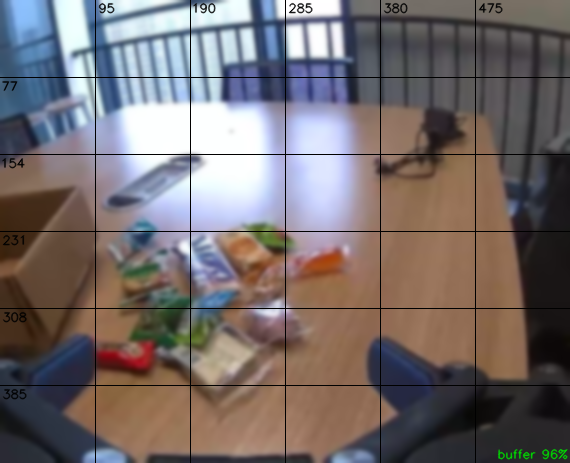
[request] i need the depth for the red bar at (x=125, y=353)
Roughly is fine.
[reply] Approximately 34 centimeters.
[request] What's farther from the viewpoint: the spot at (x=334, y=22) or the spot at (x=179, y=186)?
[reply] The spot at (x=334, y=22).
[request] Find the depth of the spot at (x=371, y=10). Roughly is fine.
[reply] Approximately 174 centimeters.
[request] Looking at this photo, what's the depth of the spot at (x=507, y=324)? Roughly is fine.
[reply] Approximately 36 centimeters.
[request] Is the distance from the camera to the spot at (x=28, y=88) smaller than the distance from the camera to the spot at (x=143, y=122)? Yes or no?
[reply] No.
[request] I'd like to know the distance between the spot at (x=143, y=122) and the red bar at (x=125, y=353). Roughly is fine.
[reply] Approximately 96 centimeters.
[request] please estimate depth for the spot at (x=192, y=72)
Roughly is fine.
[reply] Approximately 219 centimeters.
